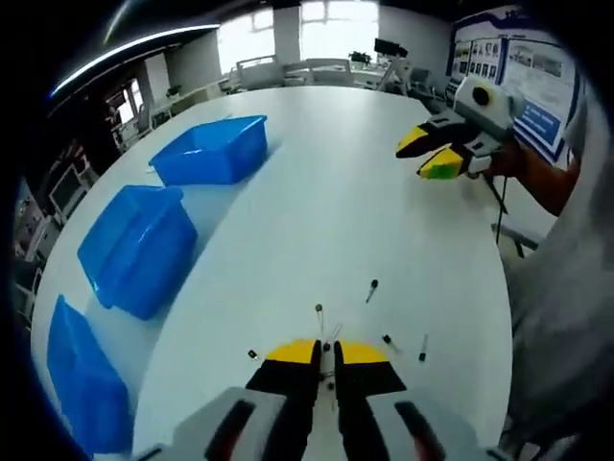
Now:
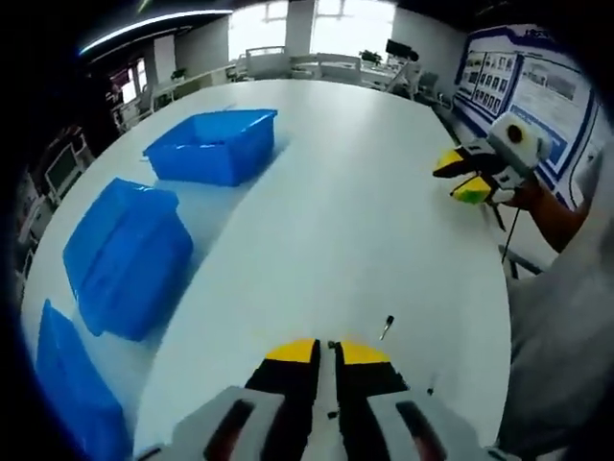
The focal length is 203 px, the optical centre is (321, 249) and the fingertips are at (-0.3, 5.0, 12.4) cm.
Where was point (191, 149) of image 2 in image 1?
[192, 155]
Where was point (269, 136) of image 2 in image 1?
[262, 139]
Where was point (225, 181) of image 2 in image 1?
[224, 181]
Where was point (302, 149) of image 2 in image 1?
[295, 148]
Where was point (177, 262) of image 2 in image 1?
[182, 248]
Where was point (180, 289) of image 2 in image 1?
[185, 271]
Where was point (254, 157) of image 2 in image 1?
[250, 158]
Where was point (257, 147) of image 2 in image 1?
[251, 149]
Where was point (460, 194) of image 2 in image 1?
[427, 171]
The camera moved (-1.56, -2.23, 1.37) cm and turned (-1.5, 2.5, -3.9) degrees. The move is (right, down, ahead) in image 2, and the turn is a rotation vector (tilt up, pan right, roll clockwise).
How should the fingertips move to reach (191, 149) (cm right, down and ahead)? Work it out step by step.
In image 1: (192, 155)
Lens distortion: too large to triangulate
Depth: about 16.2 cm
Right of the camera: about -13.9 cm
Down from the camera: about -10.7 cm
Offset = (right, down, depth) - fingertips = (-13.9, -10.7, 16.2) - (-0.3, 5.0, 12.4) = (-13.6, -15.7, 3.8) cm
Is that point where the fingertips would close? no
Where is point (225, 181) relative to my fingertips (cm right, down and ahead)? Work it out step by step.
In image 1: (224, 181)
Lens distortion: too large to triangulate
Depth: about 19.5 cm
Right of the camera: about -10.5 cm
Down from the camera: about -7.4 cm
Offset = (right, down, depth) - fingertips = (-10.5, -7.4, 19.5) - (-0.3, 5.0, 12.4) = (-10.2, -12.4, 7.1) cm
Is that point where the fingertips would close? no
